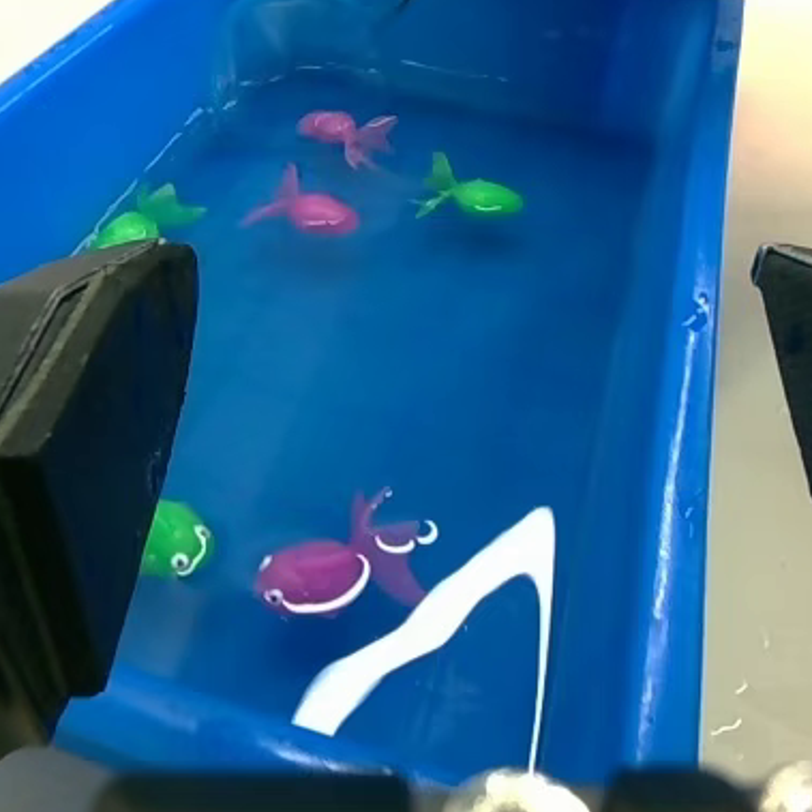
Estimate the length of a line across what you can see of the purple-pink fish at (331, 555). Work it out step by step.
Physical size: about 4.0 cm
Opposite edges: (259, 565), (429, 543)
Apparent size = sqrt((429 - 259)^2 + (565 - 543)^2) = 171 px
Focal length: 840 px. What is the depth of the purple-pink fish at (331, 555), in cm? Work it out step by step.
Distance from the camera = focal length * physical size / apparent size = 840 * 4.0 / 171 = 19.6 cm
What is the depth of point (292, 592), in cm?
18.8
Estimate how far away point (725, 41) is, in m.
0.263
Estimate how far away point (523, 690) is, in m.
0.181
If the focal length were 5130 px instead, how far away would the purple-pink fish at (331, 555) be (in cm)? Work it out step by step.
Distance from the camera = focal length * physical size / apparent size = 5130 * 4.0 / 171 = 120.0 cm
